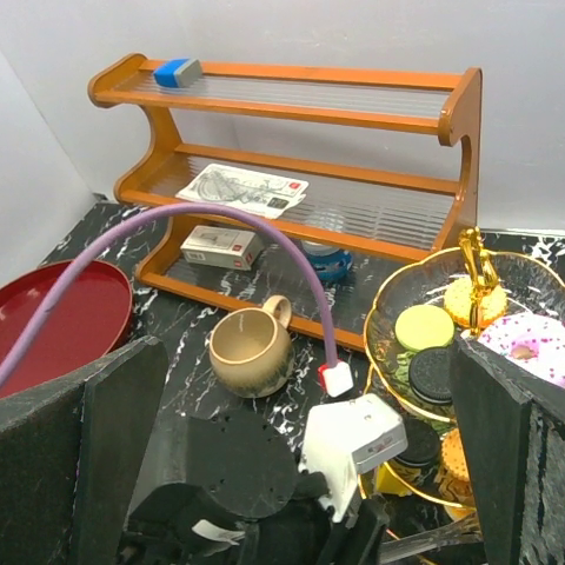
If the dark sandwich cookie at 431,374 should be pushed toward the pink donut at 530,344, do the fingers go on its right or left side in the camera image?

Left.

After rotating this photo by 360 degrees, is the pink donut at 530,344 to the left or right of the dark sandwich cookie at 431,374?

Right.

